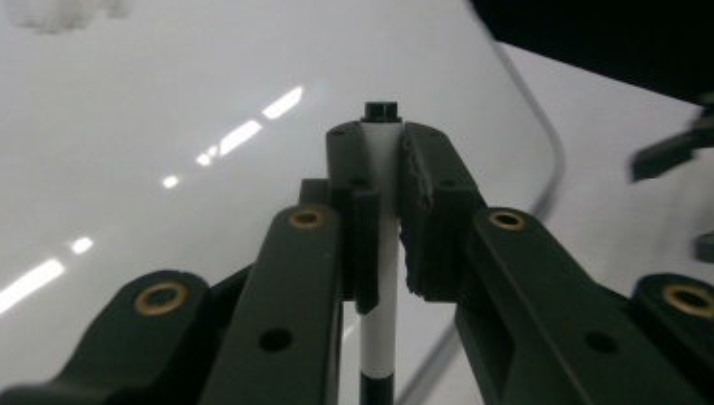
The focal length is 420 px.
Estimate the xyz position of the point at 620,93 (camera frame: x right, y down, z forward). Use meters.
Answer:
(0.290, -0.121, 0.456)

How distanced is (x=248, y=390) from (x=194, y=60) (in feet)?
0.655

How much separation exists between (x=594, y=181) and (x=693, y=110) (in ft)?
0.590

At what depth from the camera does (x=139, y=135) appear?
0.191 meters

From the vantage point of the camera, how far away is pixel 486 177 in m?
0.288

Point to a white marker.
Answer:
(382, 246)

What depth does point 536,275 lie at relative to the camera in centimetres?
6.5

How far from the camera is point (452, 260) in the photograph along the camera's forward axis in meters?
0.090

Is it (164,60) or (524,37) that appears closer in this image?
(164,60)

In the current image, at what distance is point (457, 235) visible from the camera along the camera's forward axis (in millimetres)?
87

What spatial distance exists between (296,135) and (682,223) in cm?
31.9

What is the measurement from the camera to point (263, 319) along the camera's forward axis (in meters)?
0.056

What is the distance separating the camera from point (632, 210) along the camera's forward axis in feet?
1.131

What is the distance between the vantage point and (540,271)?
66mm

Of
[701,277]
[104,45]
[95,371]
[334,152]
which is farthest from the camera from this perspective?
[701,277]

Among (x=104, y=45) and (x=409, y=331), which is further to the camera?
(x=409, y=331)

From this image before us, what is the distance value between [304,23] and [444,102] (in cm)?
10.6

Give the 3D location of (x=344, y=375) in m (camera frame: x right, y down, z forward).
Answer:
(-0.006, 0.088, 0.213)
